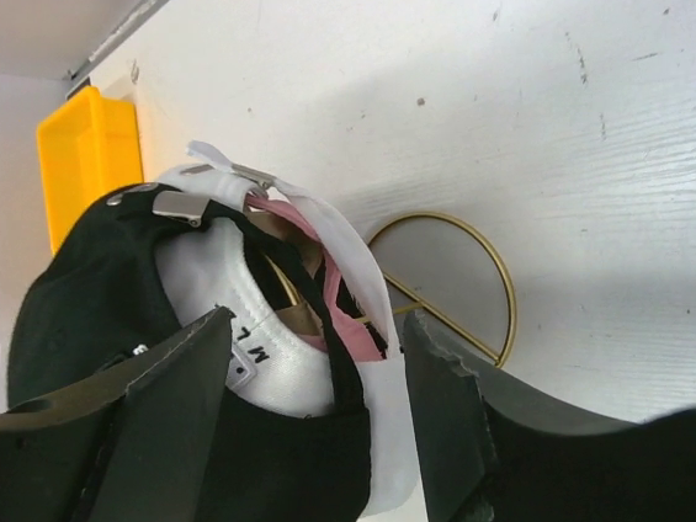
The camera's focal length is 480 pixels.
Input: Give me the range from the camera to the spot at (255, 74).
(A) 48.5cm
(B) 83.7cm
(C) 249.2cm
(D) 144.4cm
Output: A
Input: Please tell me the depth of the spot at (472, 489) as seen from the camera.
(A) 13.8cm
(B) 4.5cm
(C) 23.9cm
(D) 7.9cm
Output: D
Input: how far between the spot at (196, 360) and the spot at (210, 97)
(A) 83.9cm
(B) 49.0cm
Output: B
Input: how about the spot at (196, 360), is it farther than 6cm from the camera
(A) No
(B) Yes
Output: B
